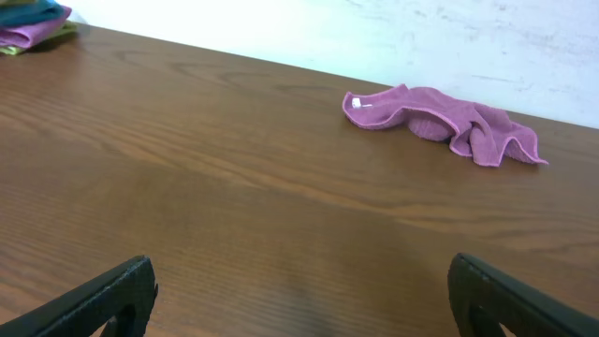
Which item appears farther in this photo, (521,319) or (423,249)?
(423,249)

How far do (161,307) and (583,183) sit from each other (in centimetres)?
54.3

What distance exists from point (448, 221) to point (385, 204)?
0.232ft

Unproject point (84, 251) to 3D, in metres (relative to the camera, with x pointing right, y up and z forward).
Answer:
(-0.180, -0.072, 0.255)

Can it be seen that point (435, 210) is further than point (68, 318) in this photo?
Yes

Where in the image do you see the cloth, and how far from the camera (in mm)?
(449, 119), 427 mm

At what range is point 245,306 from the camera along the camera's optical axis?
0.237 m

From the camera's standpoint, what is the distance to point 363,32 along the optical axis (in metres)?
0.562

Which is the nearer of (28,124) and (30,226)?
(30,226)

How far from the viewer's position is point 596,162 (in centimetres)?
46.8

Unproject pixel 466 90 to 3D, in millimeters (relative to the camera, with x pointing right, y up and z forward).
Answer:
(325, 147, 577)

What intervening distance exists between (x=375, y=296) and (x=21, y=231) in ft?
1.019

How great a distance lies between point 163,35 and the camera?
645 millimetres

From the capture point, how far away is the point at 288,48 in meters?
0.606

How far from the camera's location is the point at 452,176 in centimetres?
39.6

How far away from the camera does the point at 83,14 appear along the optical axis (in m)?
0.658

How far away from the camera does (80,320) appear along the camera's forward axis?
65 millimetres

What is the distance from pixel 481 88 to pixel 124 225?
620 mm
